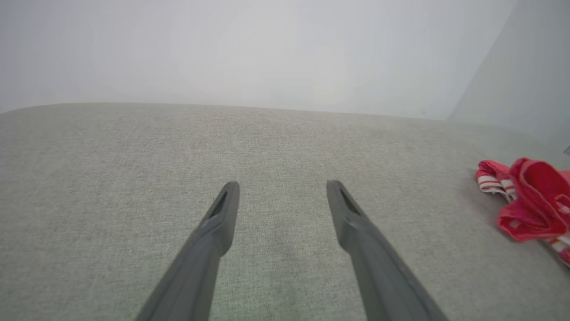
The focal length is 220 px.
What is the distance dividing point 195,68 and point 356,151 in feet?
1.266

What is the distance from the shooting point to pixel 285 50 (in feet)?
1.592

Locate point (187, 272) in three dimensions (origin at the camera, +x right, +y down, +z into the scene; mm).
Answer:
(-27, 34, 61)

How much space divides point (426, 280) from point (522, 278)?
0.296ft

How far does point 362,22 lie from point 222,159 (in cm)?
45.3

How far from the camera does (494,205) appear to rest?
225 millimetres

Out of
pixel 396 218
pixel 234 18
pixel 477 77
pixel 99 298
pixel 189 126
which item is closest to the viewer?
pixel 99 298

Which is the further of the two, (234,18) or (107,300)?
(234,18)

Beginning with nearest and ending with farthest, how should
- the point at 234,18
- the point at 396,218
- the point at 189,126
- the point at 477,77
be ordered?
1. the point at 396,218
2. the point at 189,126
3. the point at 234,18
4. the point at 477,77

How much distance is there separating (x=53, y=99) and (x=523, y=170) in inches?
29.91

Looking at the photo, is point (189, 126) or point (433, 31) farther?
point (433, 31)

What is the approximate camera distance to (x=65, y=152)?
8.58 inches

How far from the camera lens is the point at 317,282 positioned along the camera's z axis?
0.143 meters

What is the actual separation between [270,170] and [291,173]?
0.071 ft

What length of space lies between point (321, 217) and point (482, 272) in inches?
5.16

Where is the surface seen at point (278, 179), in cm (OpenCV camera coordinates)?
(-0.5, 2.6, 21.4)

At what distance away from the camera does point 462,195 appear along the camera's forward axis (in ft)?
0.754

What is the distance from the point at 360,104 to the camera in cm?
60.7

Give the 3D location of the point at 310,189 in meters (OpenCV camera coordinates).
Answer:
(0.025, 0.036, 0.209)

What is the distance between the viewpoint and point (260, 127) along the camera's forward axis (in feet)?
0.987

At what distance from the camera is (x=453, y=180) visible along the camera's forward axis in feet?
0.820

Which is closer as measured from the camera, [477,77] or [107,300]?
[107,300]

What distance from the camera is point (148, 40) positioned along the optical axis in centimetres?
42.2
